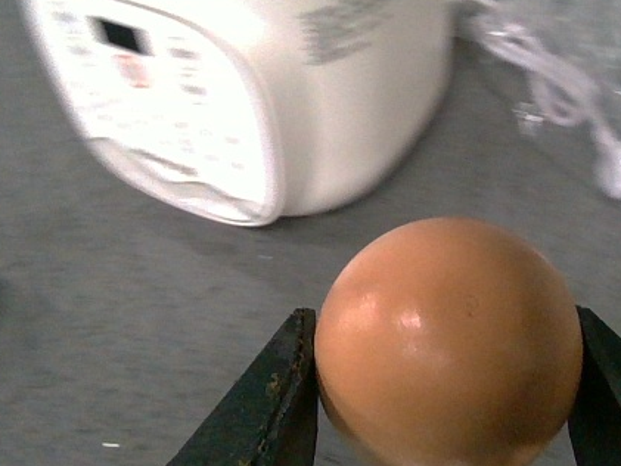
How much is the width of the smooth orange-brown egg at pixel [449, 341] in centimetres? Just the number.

3.8

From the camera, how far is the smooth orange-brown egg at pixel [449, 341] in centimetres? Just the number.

7.7

